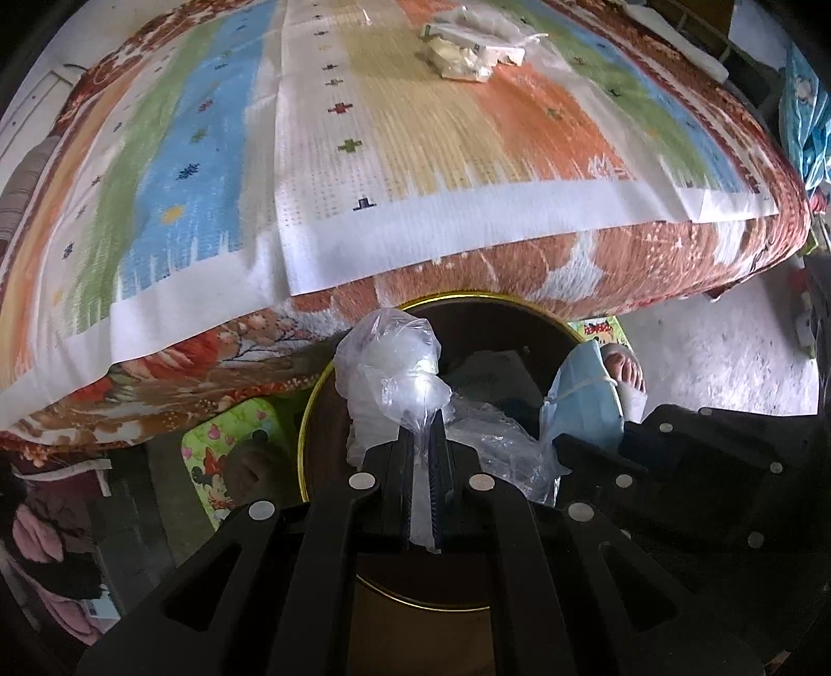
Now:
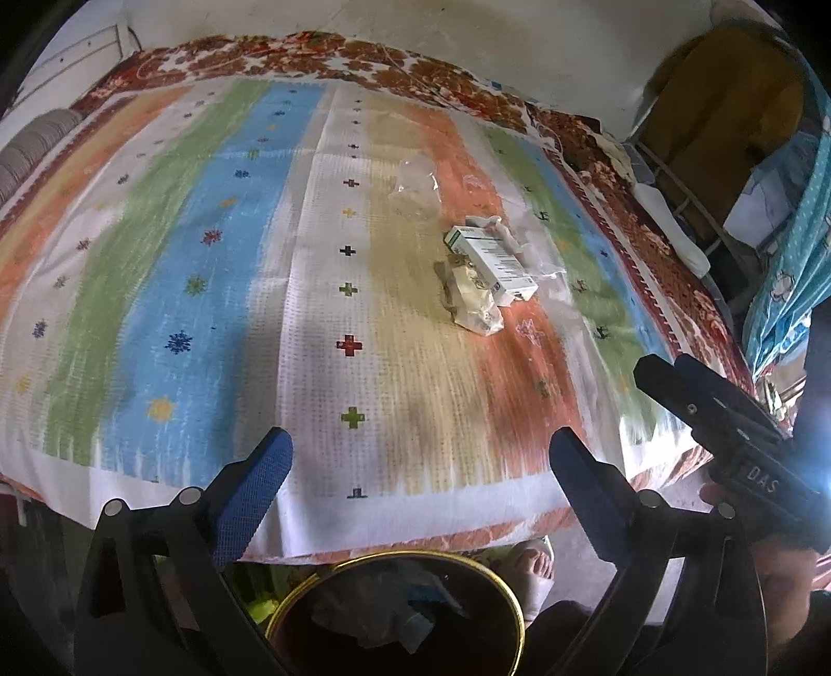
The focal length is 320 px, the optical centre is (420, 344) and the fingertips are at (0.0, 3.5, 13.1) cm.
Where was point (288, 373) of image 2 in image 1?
[284, 140]
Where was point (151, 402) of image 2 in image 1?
[163, 214]
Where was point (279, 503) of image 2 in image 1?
[282, 237]
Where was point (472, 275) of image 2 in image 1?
[448, 43]
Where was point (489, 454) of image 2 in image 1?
[507, 156]
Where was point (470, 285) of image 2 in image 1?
[448, 48]
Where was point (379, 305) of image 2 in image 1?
[366, 83]
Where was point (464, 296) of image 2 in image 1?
[443, 55]
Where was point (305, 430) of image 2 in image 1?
[304, 167]
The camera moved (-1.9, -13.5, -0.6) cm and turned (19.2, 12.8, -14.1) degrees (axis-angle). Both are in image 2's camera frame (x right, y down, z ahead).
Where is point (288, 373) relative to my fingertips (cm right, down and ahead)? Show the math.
In image 1: (284, 140)
Lens distortion: too large to triangulate
Depth by eye ≈ 21.8 cm
Right of the camera ≈ -9.6 cm
Down from the camera ≈ 2.1 cm
Offset = (right, down, depth) − fingertips = (-9.6, 2.1, 21.8) − (0.0, 3.5, 13.1) = (-9.6, -1.4, 8.7) cm
If I closed now, would that point be between the fingertips? no
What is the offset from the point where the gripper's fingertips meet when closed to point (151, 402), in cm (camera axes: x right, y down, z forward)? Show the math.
In image 1: (163, 214)
Lens distortion: too large to triangulate
Depth by eye ≈ 16.7 cm
Right of the camera ≈ -19.5 cm
Down from the camera ≈ 4.2 cm
Offset = (right, down, depth) − fingertips = (-19.5, 4.2, 16.7) − (0.0, 3.5, 13.1) = (-19.5, 0.7, 3.6) cm
If I closed now, would that point be between the fingertips? no
